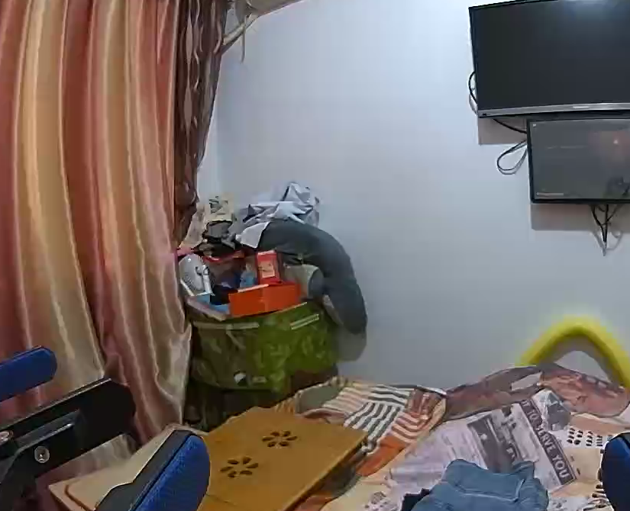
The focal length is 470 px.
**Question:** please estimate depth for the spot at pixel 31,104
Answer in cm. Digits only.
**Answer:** 149.0

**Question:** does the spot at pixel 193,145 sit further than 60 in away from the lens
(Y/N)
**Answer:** Y

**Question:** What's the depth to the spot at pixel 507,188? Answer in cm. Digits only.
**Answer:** 157.8

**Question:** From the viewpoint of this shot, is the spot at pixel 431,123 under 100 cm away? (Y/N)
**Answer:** N

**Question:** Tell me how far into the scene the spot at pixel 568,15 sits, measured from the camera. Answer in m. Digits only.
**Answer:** 1.308

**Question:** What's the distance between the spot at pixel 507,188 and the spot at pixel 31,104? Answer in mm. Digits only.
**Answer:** 1798

